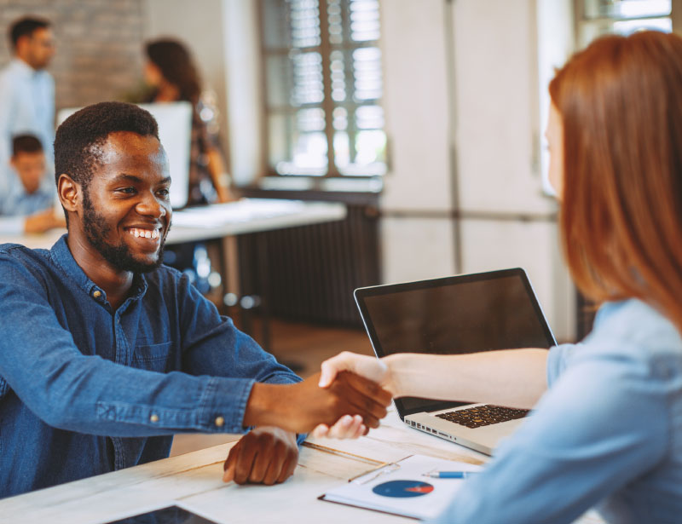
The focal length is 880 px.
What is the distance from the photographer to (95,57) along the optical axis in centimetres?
625

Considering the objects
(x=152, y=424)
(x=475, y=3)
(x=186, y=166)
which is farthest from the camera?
(x=475, y=3)

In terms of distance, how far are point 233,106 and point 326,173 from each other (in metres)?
0.86

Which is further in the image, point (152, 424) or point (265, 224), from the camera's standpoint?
point (265, 224)

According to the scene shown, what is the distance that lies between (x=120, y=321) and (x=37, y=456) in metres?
0.26

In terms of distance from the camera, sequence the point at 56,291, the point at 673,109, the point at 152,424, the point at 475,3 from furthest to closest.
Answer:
1. the point at 475,3
2. the point at 56,291
3. the point at 152,424
4. the point at 673,109

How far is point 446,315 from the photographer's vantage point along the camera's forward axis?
1.57 metres

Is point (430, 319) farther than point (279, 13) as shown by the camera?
No

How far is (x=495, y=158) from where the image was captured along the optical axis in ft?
15.0

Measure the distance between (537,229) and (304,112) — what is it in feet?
6.42

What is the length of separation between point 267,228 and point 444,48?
4.69 feet

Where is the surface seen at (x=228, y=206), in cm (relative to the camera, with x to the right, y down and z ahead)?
(-59, -29, 463)

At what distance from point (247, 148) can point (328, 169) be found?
73 centimetres

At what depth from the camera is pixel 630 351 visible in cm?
75

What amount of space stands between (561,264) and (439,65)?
4.10ft

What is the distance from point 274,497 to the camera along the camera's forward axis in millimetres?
1196

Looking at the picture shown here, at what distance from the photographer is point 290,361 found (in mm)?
4594

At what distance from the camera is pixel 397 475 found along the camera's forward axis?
1.24 metres

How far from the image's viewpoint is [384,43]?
4977 mm

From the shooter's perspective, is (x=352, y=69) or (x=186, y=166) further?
(x=352, y=69)

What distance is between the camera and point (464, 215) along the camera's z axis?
479cm

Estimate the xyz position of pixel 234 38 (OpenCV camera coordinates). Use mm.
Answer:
(-714, -1502, 5898)

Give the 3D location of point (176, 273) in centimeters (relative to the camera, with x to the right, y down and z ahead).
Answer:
(-31, 2, 166)
